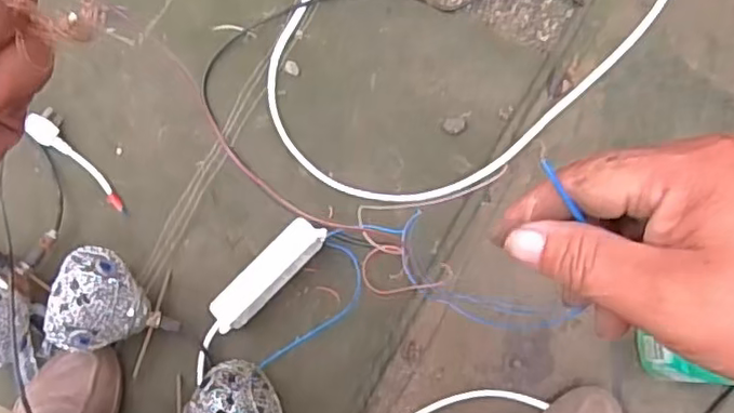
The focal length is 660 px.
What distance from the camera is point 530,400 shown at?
72.7cm

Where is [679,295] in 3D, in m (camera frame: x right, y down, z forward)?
(0.098, 0.029, 0.217)

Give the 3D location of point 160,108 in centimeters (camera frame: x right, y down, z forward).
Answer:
(-24.0, -11.2, 75.3)

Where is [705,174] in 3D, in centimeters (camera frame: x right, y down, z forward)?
(10.7, -0.9, 22.4)

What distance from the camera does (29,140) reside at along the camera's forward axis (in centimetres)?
71.2

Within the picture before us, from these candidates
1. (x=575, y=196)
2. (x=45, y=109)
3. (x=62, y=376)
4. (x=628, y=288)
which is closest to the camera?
(x=628, y=288)

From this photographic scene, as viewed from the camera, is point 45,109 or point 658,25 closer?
point 45,109

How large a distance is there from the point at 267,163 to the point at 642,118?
0.436 metres

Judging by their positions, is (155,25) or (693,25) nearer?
(155,25)

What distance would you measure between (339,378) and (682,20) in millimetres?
592

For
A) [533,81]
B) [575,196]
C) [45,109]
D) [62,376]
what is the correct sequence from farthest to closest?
1. [533,81]
2. [45,109]
3. [62,376]
4. [575,196]

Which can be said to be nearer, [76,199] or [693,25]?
[76,199]

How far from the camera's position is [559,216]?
26.3 cm

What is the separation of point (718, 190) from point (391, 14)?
0.633 m

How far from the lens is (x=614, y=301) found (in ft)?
0.762

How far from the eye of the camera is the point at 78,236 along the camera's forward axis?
0.702m

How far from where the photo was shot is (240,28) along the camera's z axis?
77.5 cm

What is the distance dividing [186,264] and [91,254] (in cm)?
11.8

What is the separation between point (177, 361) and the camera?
69.4cm

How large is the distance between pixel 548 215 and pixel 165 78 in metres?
0.600

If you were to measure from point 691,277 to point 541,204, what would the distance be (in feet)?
0.210

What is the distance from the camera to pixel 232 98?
0.759 metres

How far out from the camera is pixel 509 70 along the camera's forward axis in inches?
31.89
